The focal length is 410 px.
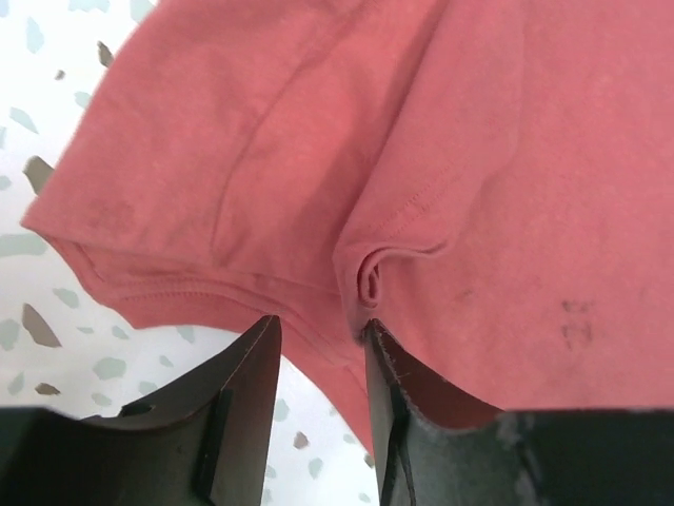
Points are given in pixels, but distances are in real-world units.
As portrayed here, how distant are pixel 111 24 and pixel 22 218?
98 mm

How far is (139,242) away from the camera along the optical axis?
190mm

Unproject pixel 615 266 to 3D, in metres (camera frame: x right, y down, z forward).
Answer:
(0.148, 0.005, 0.222)

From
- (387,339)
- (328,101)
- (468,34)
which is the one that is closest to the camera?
(387,339)

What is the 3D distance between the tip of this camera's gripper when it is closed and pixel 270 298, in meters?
0.072

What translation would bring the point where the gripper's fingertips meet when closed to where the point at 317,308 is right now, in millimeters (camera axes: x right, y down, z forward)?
(-6, 3, 67)

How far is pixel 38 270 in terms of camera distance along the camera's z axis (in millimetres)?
209

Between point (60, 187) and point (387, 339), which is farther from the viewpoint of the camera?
point (60, 187)

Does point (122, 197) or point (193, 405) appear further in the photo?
point (122, 197)

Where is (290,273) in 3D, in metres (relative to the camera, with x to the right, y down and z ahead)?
(-0.027, 0.009, 0.208)

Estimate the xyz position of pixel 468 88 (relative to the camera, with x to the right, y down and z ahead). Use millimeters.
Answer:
(53, -72, 174)

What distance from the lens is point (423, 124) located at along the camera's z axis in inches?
6.73

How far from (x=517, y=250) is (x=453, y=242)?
0.159ft

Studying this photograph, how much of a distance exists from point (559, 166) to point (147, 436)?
219 millimetres

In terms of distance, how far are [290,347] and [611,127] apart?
20.3cm

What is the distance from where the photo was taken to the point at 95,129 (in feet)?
0.596

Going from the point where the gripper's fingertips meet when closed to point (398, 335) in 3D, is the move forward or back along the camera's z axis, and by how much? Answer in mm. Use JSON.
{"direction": "forward", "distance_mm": 69}

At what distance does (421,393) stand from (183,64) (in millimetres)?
178

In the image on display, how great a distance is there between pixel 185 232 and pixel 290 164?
5.9 cm

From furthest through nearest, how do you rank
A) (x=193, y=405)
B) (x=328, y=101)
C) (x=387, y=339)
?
(x=328, y=101) > (x=387, y=339) > (x=193, y=405)

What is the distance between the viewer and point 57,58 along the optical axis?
188mm

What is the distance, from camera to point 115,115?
0.181 m

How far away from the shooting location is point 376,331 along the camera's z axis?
123 millimetres

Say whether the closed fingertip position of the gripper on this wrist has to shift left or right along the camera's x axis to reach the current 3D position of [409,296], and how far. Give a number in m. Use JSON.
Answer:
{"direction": "right", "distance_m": 0.042}

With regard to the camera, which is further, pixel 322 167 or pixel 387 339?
pixel 322 167

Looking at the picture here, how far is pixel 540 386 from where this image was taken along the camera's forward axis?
0.230 m

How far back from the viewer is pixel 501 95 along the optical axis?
0.597ft
